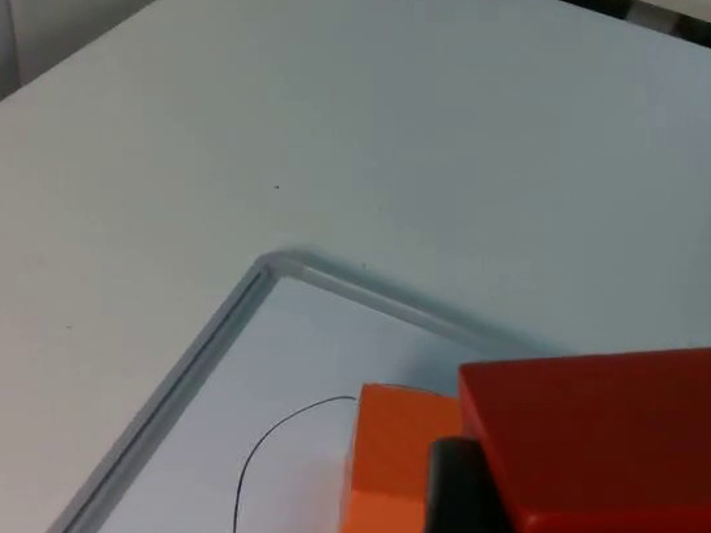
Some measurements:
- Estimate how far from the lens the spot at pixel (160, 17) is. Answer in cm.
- 64.1 centimeters
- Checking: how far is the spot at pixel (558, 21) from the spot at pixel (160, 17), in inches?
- 13.5 inches
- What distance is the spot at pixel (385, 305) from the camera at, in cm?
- 43.3 centimeters
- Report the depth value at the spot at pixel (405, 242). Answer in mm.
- 478 millimeters
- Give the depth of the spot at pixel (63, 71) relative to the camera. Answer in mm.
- 570 millimeters
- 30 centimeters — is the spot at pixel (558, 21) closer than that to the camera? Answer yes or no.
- no
